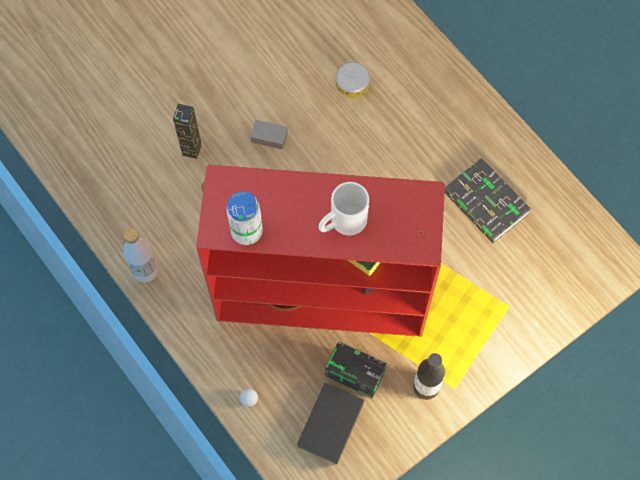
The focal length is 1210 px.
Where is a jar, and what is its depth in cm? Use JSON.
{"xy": [244, 217], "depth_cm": 222.3}
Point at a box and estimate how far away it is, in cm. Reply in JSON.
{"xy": [355, 369], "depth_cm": 267.4}
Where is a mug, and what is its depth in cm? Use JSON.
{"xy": [347, 209], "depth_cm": 236.9}
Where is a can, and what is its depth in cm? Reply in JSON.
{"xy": [352, 79], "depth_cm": 298.4}
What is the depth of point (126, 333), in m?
2.418
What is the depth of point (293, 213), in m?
2.370
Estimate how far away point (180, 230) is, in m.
2.880
